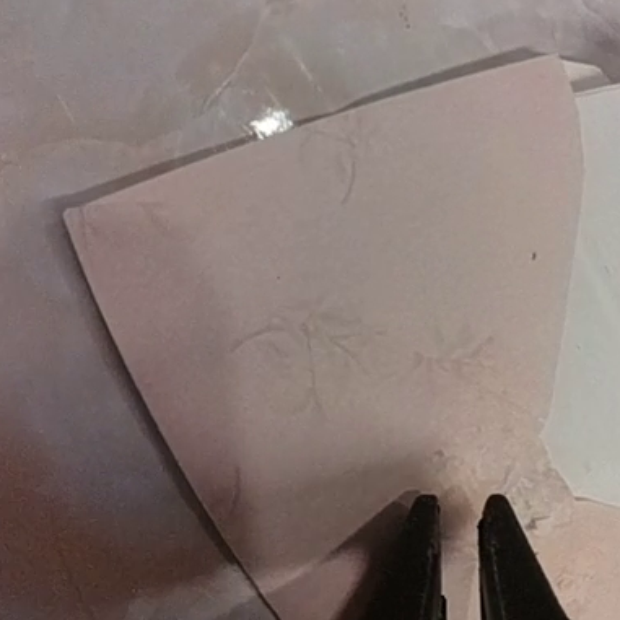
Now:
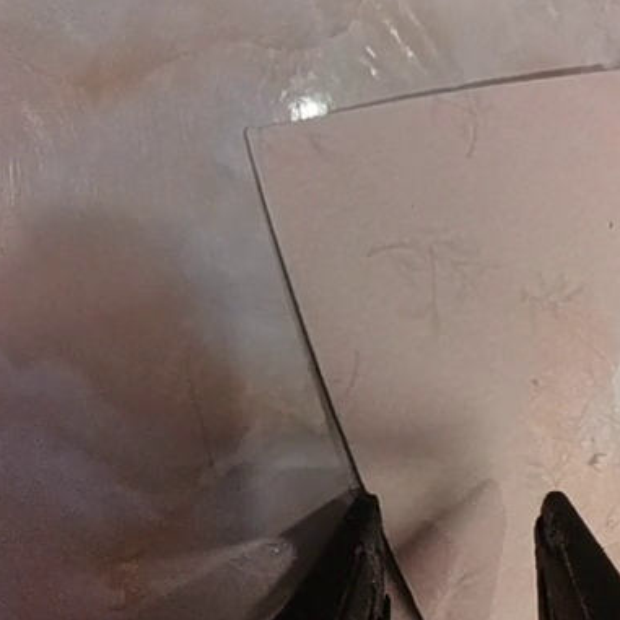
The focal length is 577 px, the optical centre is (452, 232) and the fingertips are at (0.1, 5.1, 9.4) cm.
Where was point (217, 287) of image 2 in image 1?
[65, 438]
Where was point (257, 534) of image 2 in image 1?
out of view
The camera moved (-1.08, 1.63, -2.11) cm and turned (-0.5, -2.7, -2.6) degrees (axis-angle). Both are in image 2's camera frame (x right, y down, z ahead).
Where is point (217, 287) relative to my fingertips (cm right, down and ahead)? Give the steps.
Match in image 1: (65, 438)
Lens distortion: too large to triangulate
Depth ≈ 8.2 cm
Right of the camera ≈ -3.6 cm
Down from the camera ≈ 0.8 cm
Offset = (right, down, depth) − fingertips = (-3.6, 0.8, 8.2) − (0.1, 5.1, 9.4) = (-3.7, -4.3, -1.2) cm
Between the fingers? no
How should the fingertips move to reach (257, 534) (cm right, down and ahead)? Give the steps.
Match in image 1: out of view, so can't triangulate
Depth ≈ 8.2 cm
Right of the camera ≈ -3.2 cm
Down from the camera ≈ 5.0 cm
Offset = (right, down, depth) − fingertips = (-3.2, 5.0, 8.2) − (0.1, 5.1, 9.4) = (-3.3, -0.1, -1.2) cm
Between the fingers? maybe
